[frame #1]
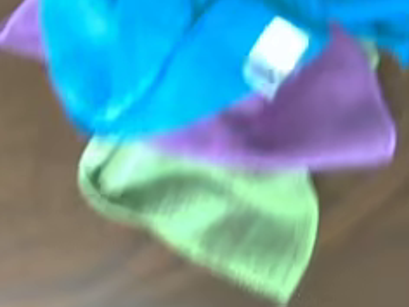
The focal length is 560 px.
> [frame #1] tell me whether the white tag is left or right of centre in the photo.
right
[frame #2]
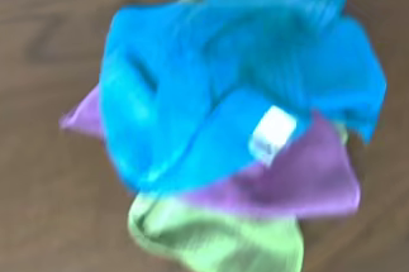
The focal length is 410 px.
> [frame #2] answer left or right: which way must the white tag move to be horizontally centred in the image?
left
